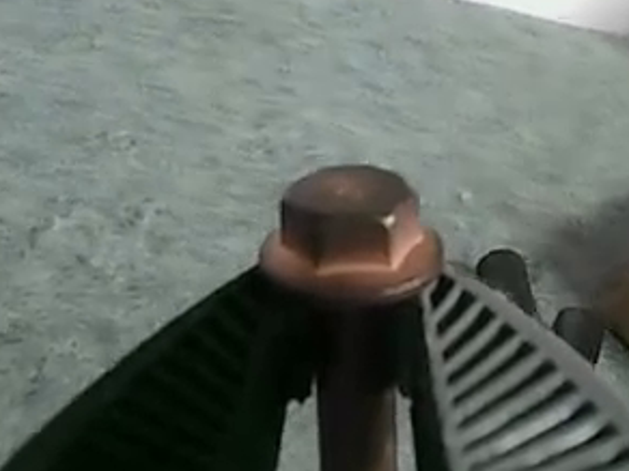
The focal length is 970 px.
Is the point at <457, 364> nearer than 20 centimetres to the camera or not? Yes.
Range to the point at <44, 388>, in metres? Approximately 0.251 metres.
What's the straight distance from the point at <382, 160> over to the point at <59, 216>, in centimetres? Approximately 13.4 centimetres.
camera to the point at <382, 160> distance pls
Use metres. Approximately 0.377 metres.
